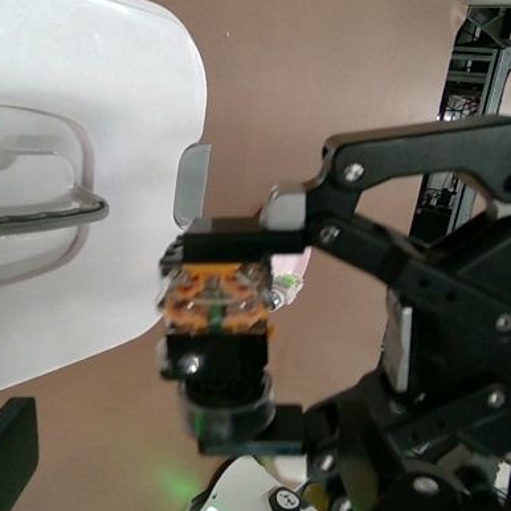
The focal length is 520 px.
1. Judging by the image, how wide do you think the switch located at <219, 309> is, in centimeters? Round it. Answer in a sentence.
Measured across, the switch located at <219, 309> comes to 2 centimeters.
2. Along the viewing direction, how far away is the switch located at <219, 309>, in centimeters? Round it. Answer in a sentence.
The z-distance from the camera to the switch located at <219, 309> is 17 centimeters.
